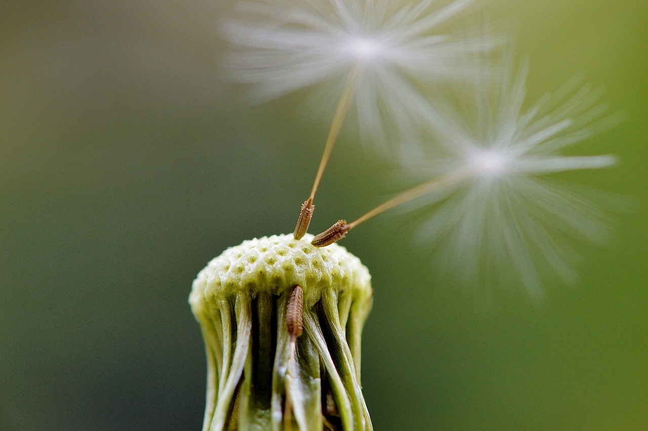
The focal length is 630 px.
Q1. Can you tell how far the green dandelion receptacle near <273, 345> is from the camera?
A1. That's 0.042 meters.

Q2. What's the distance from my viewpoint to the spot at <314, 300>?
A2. Somewhere near 0.042 meters.

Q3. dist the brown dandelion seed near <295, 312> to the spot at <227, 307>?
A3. About 0.006 meters apart.

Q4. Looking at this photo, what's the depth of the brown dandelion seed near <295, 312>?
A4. That's 0.039 meters.

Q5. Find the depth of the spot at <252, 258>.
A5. Its depth is about 0.042 meters.

